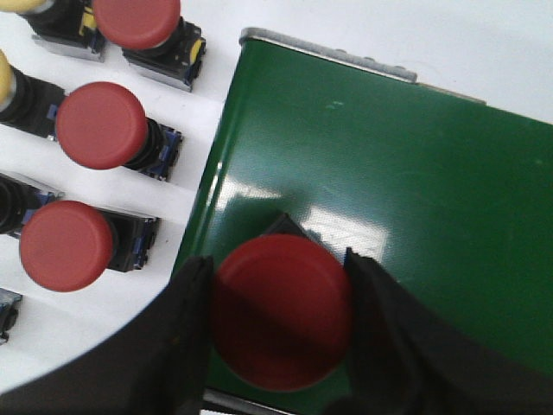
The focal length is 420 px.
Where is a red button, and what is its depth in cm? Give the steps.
Pixel: (66, 244)
Edge pixels: (20, 245), (112, 245)
Apparent size = 112 - 20 = 92 px
Real size: about 3.7 cm
Depth = focal length * real size / apparent size = 420 * 3.7 / 92 = 16.9 cm
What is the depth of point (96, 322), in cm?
24.8
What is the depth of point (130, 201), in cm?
25.1
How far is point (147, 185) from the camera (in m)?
0.251
